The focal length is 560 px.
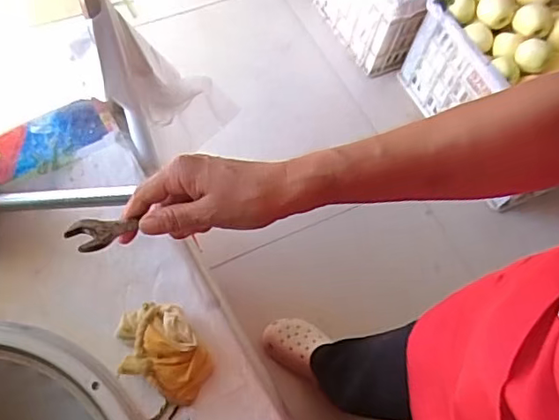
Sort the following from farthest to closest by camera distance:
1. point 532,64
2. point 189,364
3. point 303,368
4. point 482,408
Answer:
point 532,64
point 303,368
point 189,364
point 482,408

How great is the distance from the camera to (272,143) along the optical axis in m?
1.624

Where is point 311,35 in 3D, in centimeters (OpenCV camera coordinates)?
(9.7, -53.0, 169.7)

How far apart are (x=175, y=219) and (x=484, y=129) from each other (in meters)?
0.227

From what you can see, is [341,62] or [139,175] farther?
[341,62]

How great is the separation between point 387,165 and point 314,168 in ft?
0.168

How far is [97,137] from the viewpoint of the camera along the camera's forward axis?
880mm

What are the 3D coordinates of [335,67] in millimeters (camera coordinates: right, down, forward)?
(167, -429, 1691)

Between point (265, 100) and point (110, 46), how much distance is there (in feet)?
2.832

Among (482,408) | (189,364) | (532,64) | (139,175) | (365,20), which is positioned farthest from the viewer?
(365,20)

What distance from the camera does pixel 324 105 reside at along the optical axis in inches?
65.80

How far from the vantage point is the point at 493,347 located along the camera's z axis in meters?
0.438

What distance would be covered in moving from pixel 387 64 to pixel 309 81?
0.770 ft

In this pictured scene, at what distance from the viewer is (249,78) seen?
156.1cm

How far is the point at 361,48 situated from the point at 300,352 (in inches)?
35.69

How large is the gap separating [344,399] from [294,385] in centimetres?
23.3

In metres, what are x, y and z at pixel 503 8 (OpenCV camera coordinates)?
(0.546, -0.494, 1.405)

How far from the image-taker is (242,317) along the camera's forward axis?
1234mm

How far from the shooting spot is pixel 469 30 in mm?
1403

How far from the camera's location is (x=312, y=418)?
1.216 meters

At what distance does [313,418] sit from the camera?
1.218 meters

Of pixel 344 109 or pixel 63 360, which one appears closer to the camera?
pixel 63 360
